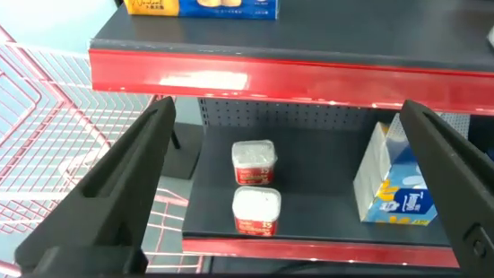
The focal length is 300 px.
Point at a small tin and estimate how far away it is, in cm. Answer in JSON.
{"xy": [253, 163], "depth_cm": 60.2}
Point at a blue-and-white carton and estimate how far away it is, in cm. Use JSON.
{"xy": [398, 179], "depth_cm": 48.0}
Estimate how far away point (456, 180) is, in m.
0.09
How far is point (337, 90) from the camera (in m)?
0.28
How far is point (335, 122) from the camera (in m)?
0.75
